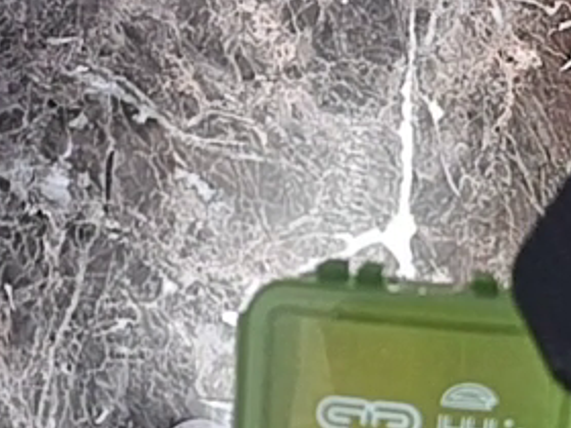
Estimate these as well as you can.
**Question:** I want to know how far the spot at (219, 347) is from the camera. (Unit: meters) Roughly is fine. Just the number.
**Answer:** 0.24

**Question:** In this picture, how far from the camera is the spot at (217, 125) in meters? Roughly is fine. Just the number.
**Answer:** 0.26

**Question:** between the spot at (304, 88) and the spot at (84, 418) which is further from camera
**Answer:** spot at (304, 88)

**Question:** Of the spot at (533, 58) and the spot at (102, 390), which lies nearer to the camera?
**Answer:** spot at (102, 390)

